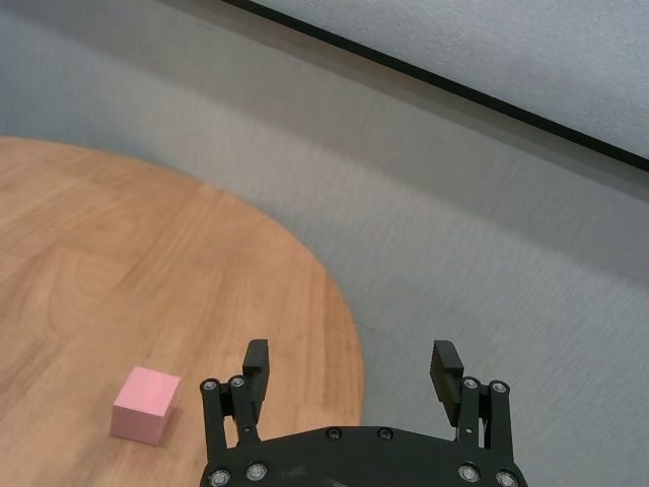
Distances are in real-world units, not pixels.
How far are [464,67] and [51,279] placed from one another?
0.459 metres

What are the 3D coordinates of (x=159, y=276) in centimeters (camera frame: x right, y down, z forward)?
(-15.9, 2.9, 38.4)

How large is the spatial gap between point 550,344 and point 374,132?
14.91 inches

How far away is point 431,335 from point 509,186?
0.796ft

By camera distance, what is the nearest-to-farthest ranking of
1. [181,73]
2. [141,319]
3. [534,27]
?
[141,319] < [534,27] < [181,73]

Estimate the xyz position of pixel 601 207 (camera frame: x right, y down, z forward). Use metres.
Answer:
(0.328, -0.045, 0.469)

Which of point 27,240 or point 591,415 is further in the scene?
point 591,415

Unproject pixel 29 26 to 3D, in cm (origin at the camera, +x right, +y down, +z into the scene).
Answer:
(-42.3, -31.5, 57.0)

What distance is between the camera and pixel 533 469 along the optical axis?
641 mm

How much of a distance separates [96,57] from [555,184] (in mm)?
636

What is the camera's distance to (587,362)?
1.796ft

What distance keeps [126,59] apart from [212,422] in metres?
0.586

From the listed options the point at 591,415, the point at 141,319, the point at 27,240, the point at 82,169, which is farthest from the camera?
the point at 591,415

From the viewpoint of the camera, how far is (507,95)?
1.434 ft

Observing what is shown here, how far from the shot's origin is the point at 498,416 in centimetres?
12.5

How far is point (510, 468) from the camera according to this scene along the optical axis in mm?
102

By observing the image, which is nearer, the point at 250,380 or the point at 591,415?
the point at 250,380

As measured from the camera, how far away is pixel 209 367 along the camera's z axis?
313 mm

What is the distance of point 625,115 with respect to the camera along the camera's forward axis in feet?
1.356

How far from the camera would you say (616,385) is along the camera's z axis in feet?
1.803

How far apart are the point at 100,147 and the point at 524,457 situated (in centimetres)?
83.2

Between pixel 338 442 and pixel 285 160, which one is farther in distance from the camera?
pixel 285 160

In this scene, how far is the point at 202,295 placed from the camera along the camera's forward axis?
1.253ft
